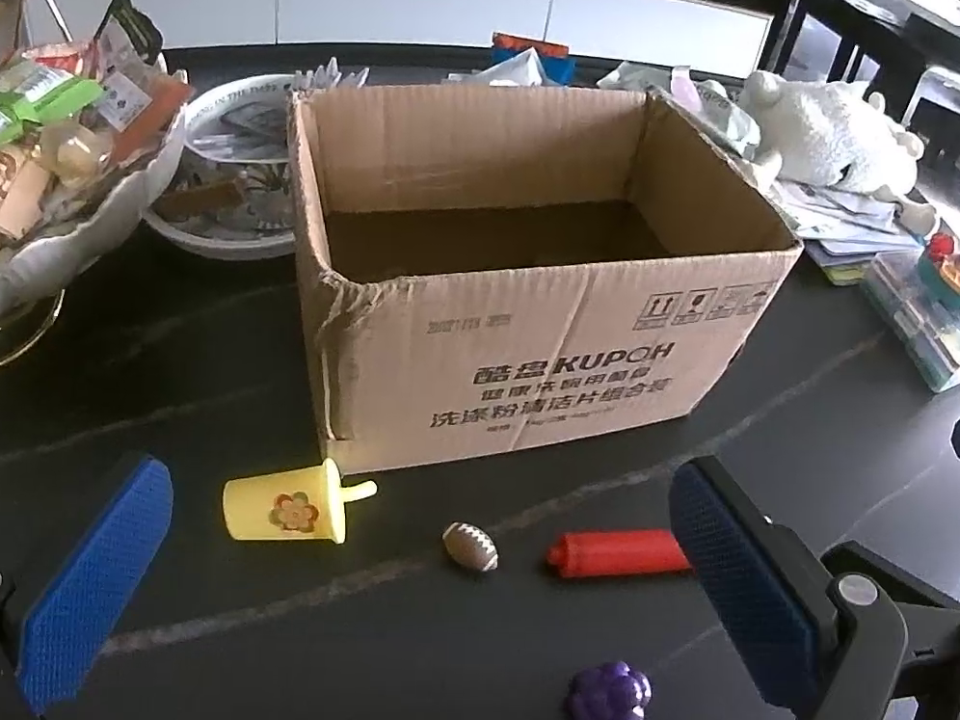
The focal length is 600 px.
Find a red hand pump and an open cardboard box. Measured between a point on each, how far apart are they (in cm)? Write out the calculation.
Red hand pump: pixel (619, 554), depth ≈ 26.9 cm
Open cardboard box: pixel (542, 283), depth ≈ 22.1 cm
Difference in the image plane ≈ 14.7 cm
Depth difference = 26.9 - 22.1 = 4.8 cm
Straight-line distance = √(difference in the image plane² + depth difference²) = √(14.7² + 4.8²) = 15.5 cm
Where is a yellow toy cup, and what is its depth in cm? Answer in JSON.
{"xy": [290, 503], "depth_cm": 26.3}
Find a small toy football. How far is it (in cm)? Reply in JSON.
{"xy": [469, 546], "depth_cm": 27.2}
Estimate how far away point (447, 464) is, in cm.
32.4
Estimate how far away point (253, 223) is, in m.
0.43
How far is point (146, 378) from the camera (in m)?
0.35
